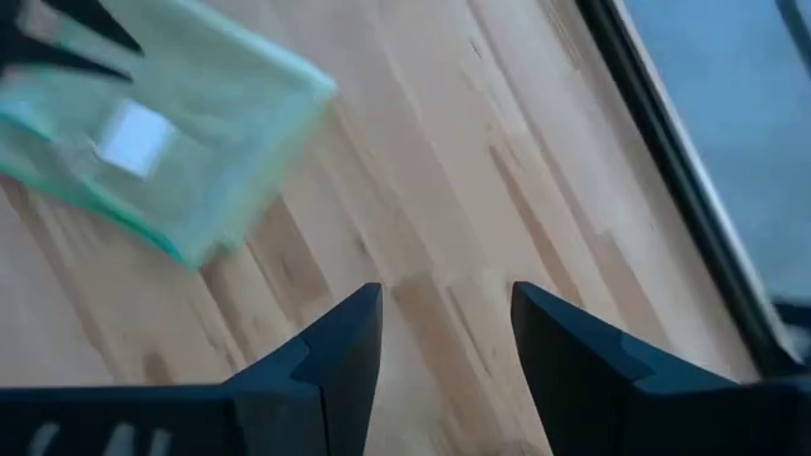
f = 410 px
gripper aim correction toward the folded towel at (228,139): Left by 16.1 cm, then up by 0.6 cm
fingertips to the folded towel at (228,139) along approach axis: 24.8 cm
